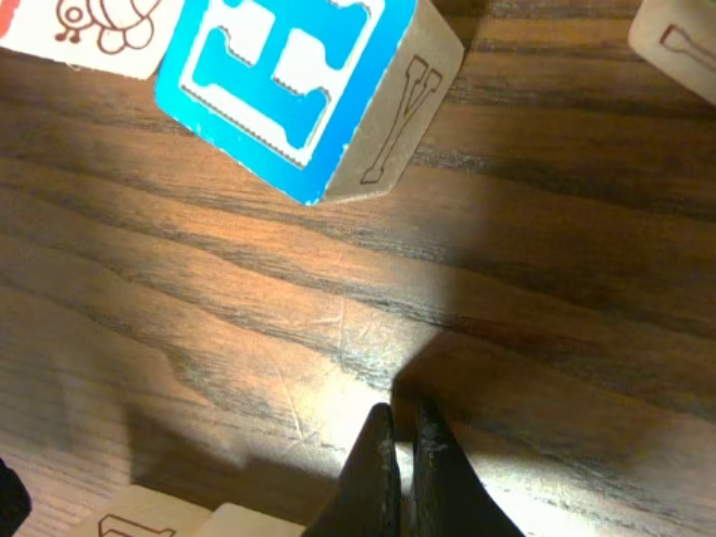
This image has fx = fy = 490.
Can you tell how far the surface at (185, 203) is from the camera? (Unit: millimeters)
Around 110 mm.
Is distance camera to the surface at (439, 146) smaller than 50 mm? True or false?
False
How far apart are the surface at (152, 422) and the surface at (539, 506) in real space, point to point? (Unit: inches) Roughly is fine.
Straight line: 4 in.
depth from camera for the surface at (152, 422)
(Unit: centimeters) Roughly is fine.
Close to 13 cm.
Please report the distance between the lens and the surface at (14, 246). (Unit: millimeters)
The camera is 134 mm from the surface at (14, 246).
